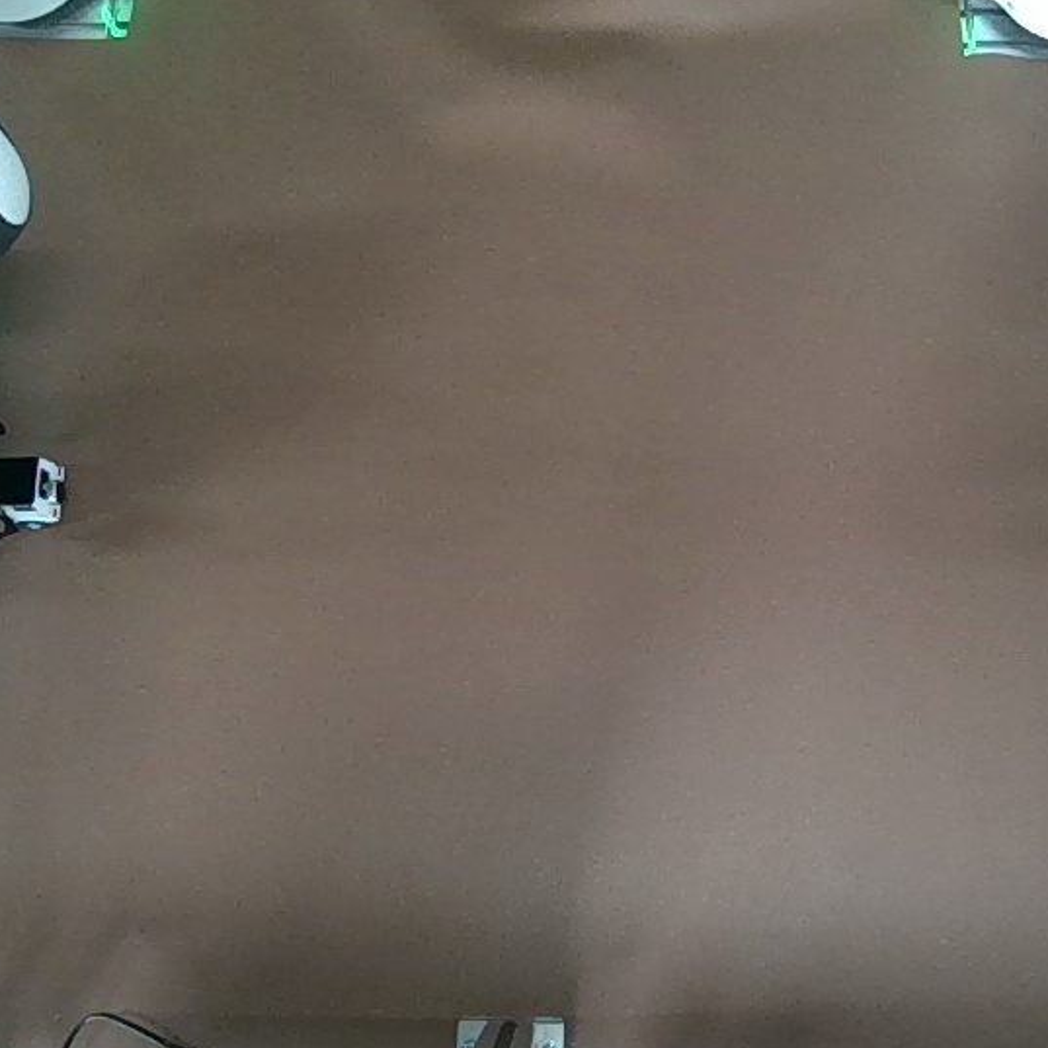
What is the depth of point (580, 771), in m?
1.026
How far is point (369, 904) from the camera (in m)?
0.990
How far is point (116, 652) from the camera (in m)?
1.055
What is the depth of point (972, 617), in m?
1.063
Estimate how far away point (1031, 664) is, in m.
1.050
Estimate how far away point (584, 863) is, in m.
1.001
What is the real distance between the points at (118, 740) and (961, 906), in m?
0.682
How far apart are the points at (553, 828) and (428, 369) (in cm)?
41.2
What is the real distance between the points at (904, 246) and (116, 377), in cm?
72.7
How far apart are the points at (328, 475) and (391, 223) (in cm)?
25.2
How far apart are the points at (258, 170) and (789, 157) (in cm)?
50.1
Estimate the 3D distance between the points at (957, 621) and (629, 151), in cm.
52.3
